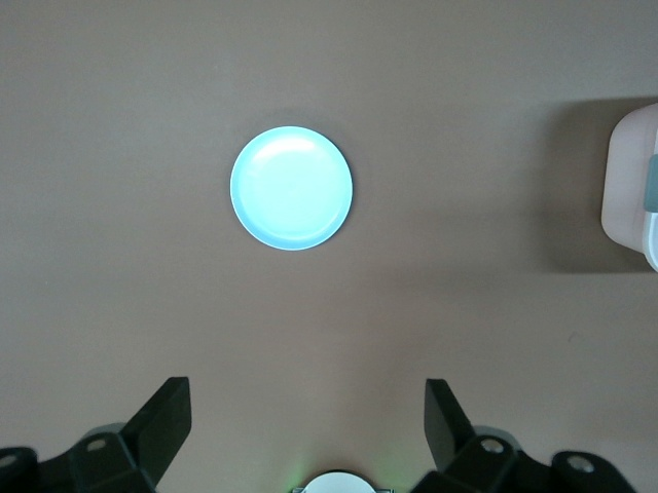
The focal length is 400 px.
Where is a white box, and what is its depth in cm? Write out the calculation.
Location: (631, 186)
Edges: (629, 113), (629, 248)
Apparent span = 248 - 113 = 135 px
Real span ≈ 18.1 cm
Distance from the camera = focal length · real span / apparent span = 400 · 18.1 / 135 = 53.6 cm
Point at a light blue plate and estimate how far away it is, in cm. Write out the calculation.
Location: (291, 188)
Edges: (291, 126), (291, 250)
Apparent span = 250 - 126 = 124 px
Real span ≈ 18.6 cm
Distance from the camera = focal length · real span / apparent span = 400 · 18.6 / 124 = 60.0 cm
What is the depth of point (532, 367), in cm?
65.9
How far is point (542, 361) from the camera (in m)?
0.66
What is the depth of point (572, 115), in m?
0.57
